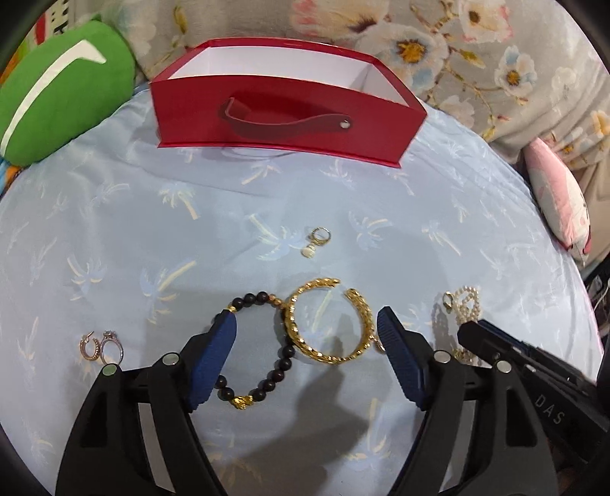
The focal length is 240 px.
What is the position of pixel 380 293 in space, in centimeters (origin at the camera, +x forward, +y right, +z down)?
(17.1, 5.7, 3.5)

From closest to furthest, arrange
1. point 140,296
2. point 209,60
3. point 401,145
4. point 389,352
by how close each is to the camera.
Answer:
point 389,352 → point 140,296 → point 401,145 → point 209,60

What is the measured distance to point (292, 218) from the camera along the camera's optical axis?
7.85 inches

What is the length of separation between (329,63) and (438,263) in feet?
1.346

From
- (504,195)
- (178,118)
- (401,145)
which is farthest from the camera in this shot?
(504,195)

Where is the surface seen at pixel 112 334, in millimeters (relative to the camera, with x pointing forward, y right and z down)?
(108, -128, 57)

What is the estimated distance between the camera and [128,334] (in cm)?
11.2

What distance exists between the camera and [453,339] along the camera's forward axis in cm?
15.5

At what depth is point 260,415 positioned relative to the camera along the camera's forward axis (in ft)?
0.346

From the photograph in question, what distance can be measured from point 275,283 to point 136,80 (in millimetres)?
552

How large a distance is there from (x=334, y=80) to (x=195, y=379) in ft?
1.673

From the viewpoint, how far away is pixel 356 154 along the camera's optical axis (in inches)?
11.10

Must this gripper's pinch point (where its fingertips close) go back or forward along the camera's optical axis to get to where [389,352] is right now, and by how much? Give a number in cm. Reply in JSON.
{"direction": "back", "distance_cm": 3.5}

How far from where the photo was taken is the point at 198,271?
152mm

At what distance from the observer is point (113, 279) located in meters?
0.130

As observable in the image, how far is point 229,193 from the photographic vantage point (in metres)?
0.204

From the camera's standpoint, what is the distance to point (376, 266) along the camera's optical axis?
0.185m

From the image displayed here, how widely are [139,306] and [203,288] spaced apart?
4.9 cm

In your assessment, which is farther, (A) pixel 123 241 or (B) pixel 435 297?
(B) pixel 435 297

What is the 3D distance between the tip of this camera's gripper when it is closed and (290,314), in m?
0.017

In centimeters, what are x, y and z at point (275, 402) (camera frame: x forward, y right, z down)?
(11.2, -1.7, 8.8)

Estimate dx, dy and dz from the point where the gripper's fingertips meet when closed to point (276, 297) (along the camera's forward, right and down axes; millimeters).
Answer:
(20, -19, -2)

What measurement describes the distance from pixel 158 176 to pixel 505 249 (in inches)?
17.95

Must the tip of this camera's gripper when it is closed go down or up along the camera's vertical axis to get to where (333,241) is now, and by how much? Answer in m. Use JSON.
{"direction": "up", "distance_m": 0.040}

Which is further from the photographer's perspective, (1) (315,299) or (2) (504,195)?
(2) (504,195)

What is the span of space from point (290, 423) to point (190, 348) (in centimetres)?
7.6

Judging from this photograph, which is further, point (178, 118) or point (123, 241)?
point (178, 118)
